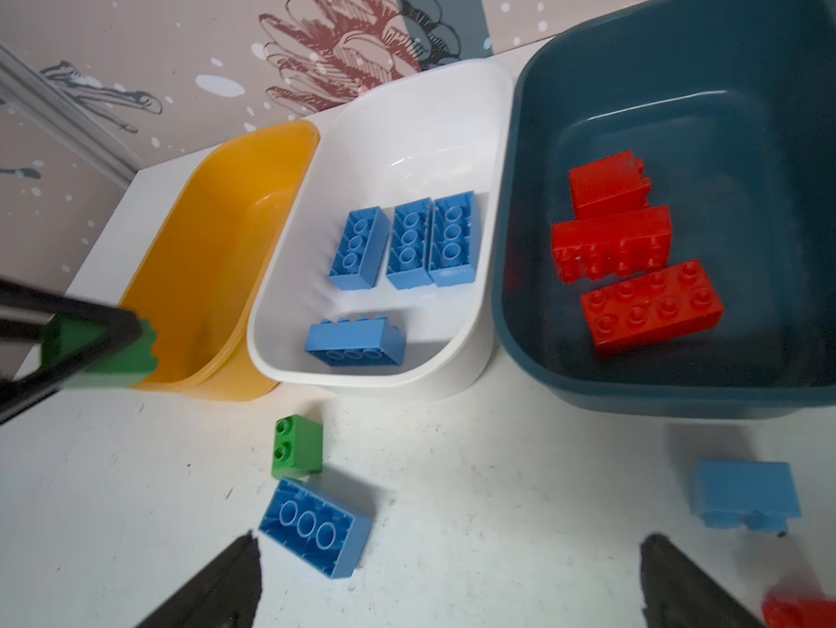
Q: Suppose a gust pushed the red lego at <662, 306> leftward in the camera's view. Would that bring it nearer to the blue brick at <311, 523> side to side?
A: yes
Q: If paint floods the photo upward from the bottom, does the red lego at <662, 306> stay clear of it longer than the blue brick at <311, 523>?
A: yes
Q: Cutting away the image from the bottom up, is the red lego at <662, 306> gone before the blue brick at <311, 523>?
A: no
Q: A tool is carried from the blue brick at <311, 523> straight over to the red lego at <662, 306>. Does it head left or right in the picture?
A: right
